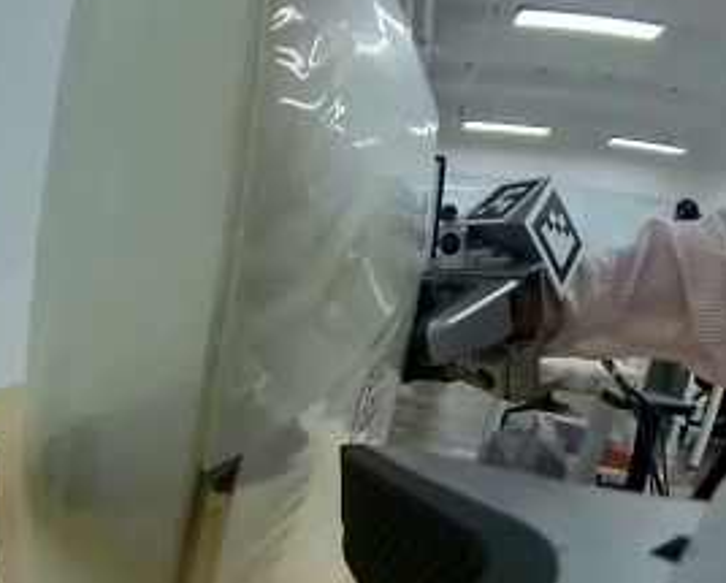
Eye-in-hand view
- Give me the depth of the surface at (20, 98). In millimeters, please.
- 302 millimeters.
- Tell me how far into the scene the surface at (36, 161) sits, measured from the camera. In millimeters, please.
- 345 millimeters.
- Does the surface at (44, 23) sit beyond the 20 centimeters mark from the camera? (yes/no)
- Yes.
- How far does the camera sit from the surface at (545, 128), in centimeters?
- 625.4 centimeters.
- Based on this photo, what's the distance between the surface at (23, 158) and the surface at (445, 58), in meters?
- 5.937 meters.
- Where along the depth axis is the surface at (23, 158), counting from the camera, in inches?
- 12.7 inches.
